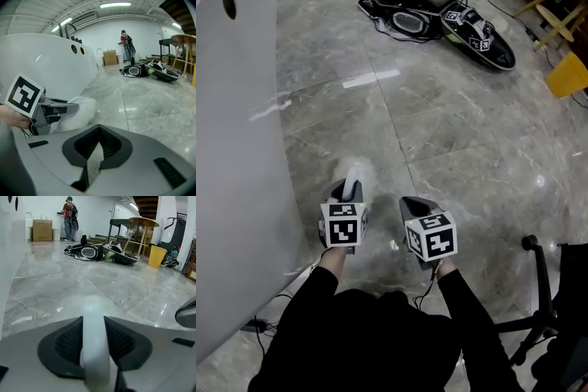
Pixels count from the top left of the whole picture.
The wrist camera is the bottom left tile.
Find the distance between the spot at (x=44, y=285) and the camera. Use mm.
The spot at (x=44, y=285) sits about 342 millimeters away.
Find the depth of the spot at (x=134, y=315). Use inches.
It's about 12 inches away.
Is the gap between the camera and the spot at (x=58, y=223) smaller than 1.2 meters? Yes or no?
no
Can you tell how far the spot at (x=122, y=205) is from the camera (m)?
2.89 meters.
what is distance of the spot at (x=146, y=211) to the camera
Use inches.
Around 87 inches.
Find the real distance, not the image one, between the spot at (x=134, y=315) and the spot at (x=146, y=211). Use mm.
Just about 4393 millimeters.
